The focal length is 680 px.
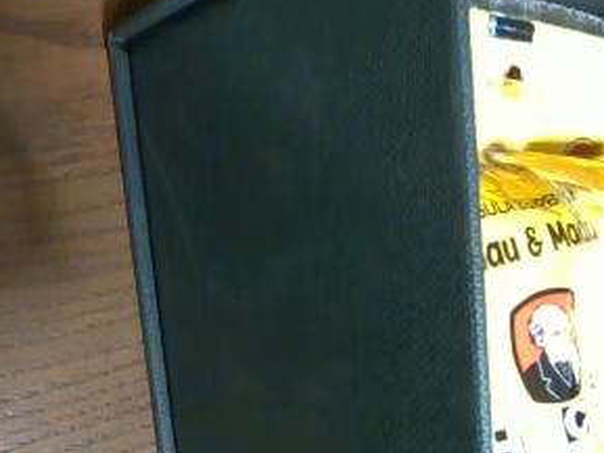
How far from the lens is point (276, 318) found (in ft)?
0.363

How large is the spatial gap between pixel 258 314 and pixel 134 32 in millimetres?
61

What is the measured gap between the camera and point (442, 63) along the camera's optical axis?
0.082 metres

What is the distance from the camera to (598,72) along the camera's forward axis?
171 mm

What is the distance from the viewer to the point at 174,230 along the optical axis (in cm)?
13.2

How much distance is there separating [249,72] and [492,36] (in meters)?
0.053

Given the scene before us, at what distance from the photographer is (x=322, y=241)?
0.100 m

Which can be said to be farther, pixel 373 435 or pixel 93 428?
pixel 93 428

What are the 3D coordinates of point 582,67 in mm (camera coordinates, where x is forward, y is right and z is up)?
(164, 60, 35)

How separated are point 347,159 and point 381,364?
28mm

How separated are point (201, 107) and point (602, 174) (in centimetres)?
8.3

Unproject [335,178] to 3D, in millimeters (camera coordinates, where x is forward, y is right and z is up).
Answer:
(97, 4, 7)

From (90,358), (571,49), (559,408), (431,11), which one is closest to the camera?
(431,11)

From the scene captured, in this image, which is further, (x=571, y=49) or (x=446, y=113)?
(x=571, y=49)

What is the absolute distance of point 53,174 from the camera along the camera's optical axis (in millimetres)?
130

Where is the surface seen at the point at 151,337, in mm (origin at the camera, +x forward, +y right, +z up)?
(143, -33, -24)

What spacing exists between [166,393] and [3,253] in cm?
4.8

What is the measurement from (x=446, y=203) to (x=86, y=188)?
0.257 feet

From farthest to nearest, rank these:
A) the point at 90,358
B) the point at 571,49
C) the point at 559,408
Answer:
the point at 571,49, the point at 90,358, the point at 559,408

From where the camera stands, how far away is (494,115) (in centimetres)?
13.7

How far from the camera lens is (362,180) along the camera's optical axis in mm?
93

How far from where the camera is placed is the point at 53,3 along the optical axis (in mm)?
130
